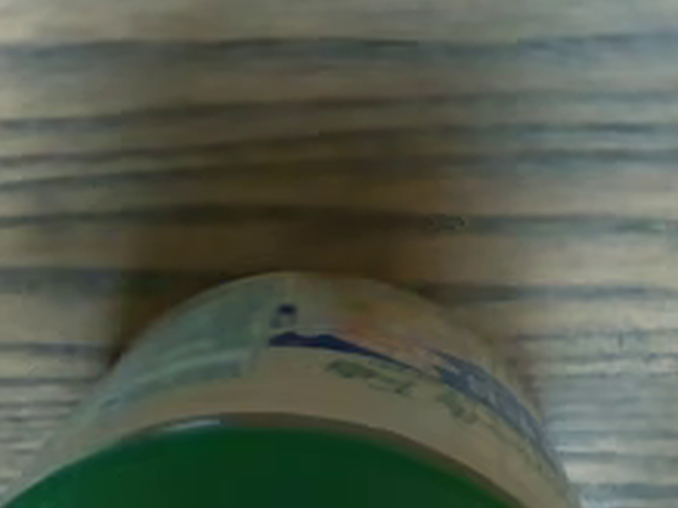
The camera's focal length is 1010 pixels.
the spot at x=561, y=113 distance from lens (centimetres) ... 13
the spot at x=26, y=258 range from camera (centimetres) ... 14
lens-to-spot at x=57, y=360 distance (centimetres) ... 14
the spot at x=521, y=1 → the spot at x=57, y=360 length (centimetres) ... 8
